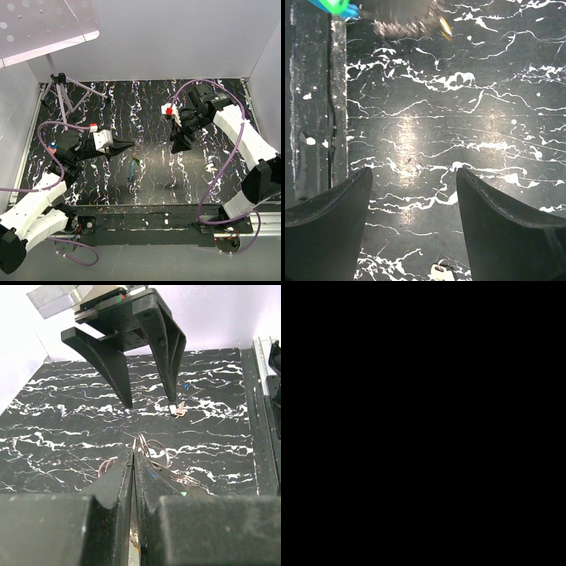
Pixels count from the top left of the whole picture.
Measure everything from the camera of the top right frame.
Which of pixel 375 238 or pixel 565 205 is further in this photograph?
pixel 375 238

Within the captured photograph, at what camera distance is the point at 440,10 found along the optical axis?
342 mm

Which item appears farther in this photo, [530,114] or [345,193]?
[530,114]

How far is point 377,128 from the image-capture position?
36.2 centimetres

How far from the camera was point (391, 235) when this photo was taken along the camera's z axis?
1.186ft

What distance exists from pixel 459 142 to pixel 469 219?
230 mm

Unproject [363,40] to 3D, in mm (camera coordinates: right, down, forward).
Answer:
(-100, -160, 364)

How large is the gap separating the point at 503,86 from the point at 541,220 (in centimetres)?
29.1

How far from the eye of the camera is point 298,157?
38.8cm

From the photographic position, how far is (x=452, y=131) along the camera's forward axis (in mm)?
343

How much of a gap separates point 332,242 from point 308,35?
0.407 metres

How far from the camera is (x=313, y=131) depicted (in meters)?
0.384

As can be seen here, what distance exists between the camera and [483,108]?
33.5cm

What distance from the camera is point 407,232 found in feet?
1.171

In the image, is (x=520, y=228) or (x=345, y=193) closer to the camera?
(x=520, y=228)

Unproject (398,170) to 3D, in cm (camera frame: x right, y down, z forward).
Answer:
(-4.2, 4.6, 35.7)
